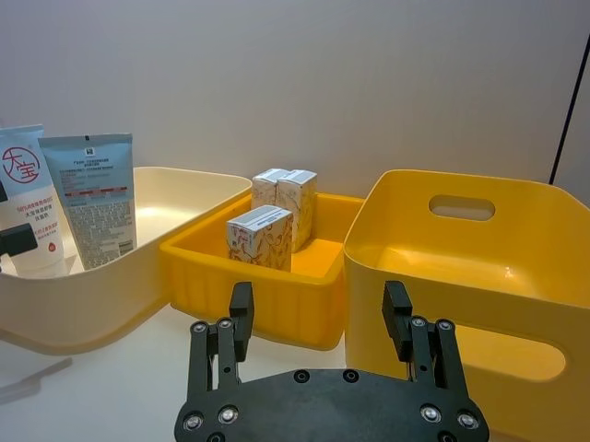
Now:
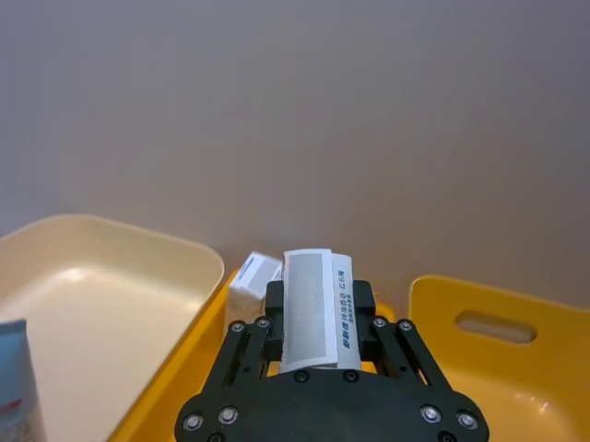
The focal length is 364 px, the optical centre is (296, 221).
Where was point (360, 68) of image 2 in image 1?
[331, 22]
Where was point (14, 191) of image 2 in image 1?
hidden
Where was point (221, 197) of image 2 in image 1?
[250, 134]
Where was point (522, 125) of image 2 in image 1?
[441, 40]
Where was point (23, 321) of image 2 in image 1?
[131, 137]
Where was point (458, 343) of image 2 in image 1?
[434, 227]
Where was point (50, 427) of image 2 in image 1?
hidden
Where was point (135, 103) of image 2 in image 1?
[192, 74]
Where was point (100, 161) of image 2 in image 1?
[168, 122]
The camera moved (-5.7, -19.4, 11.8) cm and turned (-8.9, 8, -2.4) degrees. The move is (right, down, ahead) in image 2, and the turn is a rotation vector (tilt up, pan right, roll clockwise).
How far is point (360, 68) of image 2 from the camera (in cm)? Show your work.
Match in image 1: (331, 22)
Lens distortion: small
With the camera's turn undone = (331, 22) rotated by (8.9, -8, 2.4) degrees = (291, -57)
Shift in y = -57 − 68 = -125 px
Pixels from centre = -57 − 221 = -278 px
Depth = (focal length × move down − pixels from centre × move ahead) ÷ shift = (364 × (-19.4) − (-278) × 11.8) ÷ (-125) = (-7061.6 − (-3280.4)) ÷ (-125) = -3781.2 ÷ (-125) = 30.2 cm
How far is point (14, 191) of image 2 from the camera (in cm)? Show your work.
Match in image 1: hidden, so can't triangulate
Depth by eye ≈ 47.0 cm
